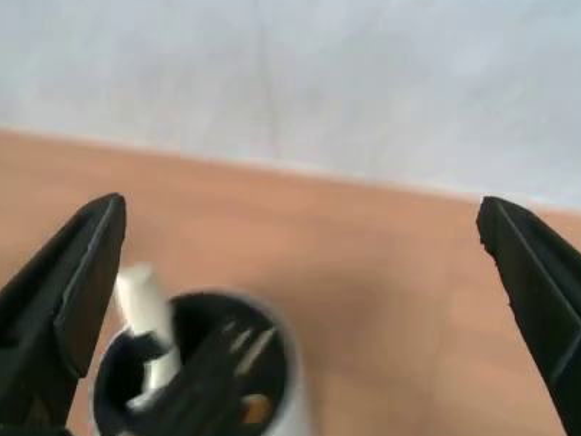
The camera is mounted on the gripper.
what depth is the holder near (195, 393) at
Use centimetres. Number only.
34.8

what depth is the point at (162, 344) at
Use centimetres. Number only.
34.0

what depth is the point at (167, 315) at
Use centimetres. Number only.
34.1

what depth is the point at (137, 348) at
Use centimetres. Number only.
33.6

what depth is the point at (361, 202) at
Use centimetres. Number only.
69.9

